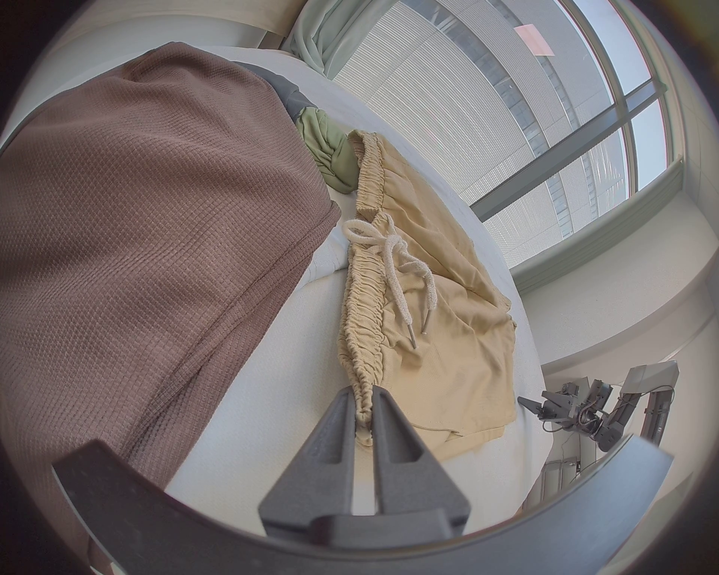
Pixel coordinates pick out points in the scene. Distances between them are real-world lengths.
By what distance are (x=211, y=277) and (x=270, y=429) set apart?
0.082m

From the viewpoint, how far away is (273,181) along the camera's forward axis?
0.321ft

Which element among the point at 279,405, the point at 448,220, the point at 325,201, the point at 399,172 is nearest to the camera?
the point at 279,405

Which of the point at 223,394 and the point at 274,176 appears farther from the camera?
the point at 274,176

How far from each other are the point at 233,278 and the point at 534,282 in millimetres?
2280

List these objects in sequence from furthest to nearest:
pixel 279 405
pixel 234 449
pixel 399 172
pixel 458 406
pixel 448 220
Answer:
pixel 448 220 → pixel 399 172 → pixel 458 406 → pixel 279 405 → pixel 234 449

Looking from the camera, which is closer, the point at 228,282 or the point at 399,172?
the point at 228,282

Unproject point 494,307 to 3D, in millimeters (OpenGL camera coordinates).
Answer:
(247, -35, -310)

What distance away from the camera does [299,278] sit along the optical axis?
0.115 meters

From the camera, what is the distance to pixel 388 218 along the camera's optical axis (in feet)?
0.539

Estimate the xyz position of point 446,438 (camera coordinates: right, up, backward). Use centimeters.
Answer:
(7.7, -13.2, -13.4)

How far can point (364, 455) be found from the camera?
0.101 m

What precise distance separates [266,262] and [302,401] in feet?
0.264

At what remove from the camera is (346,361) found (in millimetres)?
104

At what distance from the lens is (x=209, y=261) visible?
0.240 ft

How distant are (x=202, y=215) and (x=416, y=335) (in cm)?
15.3

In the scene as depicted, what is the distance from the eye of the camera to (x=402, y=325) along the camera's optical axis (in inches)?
5.28

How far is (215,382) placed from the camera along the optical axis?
7.0 cm

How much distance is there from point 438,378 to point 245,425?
0.526 feet

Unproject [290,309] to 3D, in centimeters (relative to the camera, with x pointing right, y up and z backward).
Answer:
(-4.4, -1.4, -12.1)

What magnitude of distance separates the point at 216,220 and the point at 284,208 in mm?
40

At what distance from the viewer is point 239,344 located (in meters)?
0.084

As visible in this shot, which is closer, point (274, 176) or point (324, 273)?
point (274, 176)
